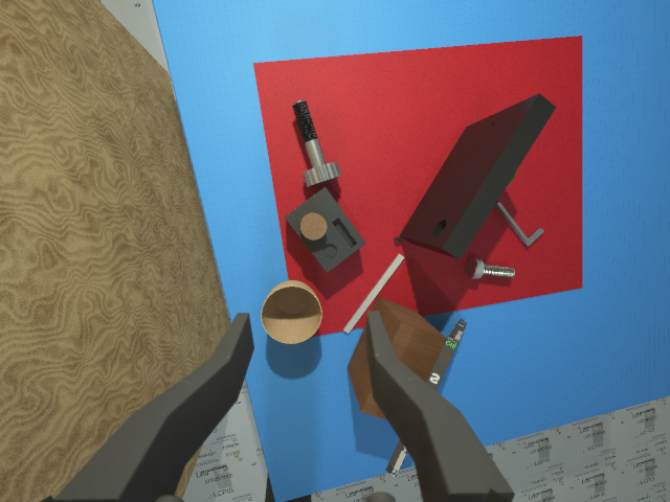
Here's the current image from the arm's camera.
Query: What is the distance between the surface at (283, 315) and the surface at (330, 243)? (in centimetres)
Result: 12.8
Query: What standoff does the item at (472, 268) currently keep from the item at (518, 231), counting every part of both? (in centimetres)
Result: 4.2
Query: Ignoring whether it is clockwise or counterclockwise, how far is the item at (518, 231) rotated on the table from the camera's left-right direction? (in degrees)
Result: 47
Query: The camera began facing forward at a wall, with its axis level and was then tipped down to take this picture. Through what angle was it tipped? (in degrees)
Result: 79
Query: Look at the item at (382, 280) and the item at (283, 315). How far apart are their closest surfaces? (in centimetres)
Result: 6.4
